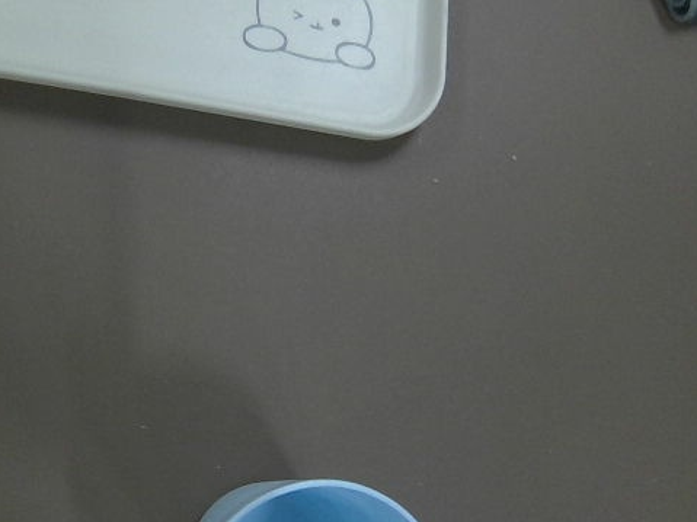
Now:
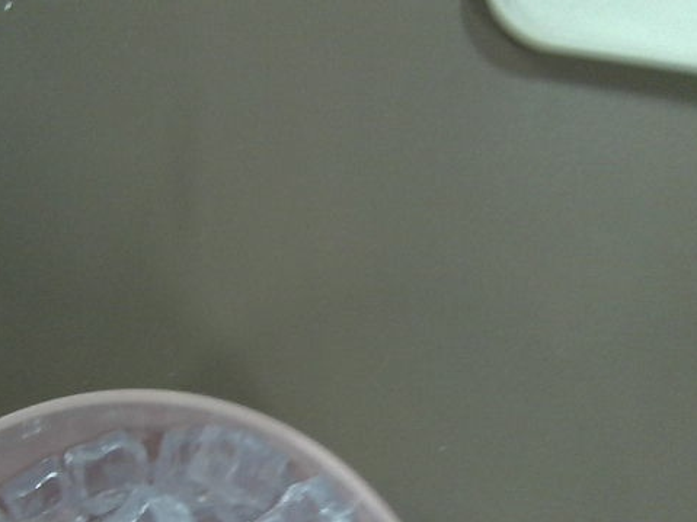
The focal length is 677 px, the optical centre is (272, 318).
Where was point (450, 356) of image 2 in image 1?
out of view
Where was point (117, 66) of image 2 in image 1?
out of view
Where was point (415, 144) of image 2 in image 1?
out of view
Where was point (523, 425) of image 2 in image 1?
out of view
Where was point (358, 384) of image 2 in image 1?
out of view
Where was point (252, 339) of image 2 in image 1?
out of view
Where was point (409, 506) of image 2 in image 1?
out of view
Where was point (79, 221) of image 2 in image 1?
out of view
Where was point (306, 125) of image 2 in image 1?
out of view
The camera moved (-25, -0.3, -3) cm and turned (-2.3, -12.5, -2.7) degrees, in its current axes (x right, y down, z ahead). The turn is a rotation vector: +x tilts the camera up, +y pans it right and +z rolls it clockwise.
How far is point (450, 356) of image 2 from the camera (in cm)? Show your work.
Same point in image 1: out of view, so can't triangulate
Estimated depth ≈ 29.6 cm
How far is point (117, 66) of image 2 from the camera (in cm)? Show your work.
Same point in image 1: out of view, so can't triangulate
Estimated depth ≈ 30.4 cm
